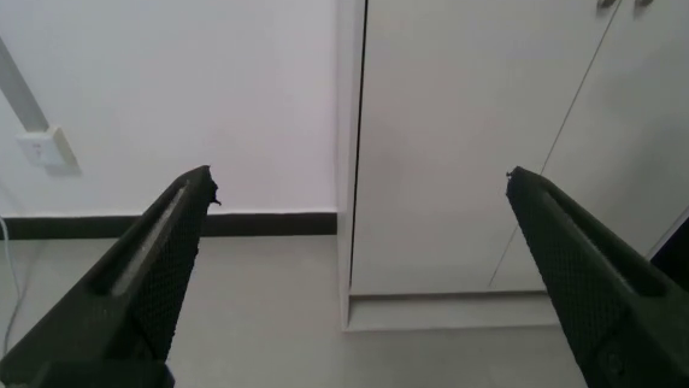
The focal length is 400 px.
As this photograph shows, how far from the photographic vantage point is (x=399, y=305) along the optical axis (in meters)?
0.876

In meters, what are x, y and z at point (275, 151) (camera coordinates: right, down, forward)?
(-0.159, -0.096, 0.881)

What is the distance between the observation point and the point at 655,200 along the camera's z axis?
2.104 ft

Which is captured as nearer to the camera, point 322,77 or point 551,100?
point 551,100

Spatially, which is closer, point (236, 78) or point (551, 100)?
point (551, 100)

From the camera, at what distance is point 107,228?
975mm

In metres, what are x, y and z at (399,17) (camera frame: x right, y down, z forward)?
(0.057, -0.187, 0.417)

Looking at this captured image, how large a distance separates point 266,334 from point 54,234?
2.056 ft

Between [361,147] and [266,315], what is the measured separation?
529 mm

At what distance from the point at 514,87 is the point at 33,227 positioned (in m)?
1.128

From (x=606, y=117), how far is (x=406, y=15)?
317 millimetres

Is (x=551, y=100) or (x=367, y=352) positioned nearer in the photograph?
(x=551, y=100)

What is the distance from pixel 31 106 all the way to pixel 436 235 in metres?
0.827

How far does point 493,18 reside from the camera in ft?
1.407

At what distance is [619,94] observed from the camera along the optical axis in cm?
50.8

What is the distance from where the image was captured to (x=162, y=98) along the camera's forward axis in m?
0.778

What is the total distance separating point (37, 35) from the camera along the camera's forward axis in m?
0.684

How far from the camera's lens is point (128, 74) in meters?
0.742

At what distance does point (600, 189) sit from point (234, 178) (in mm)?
726

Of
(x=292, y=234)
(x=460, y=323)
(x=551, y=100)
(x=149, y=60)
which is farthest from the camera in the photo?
(x=292, y=234)

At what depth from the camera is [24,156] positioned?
83.5cm

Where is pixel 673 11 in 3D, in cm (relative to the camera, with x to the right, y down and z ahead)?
(36.5, -20.3, 44.5)

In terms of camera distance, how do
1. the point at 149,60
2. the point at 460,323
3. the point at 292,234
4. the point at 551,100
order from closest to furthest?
the point at 551,100 → the point at 149,60 → the point at 460,323 → the point at 292,234
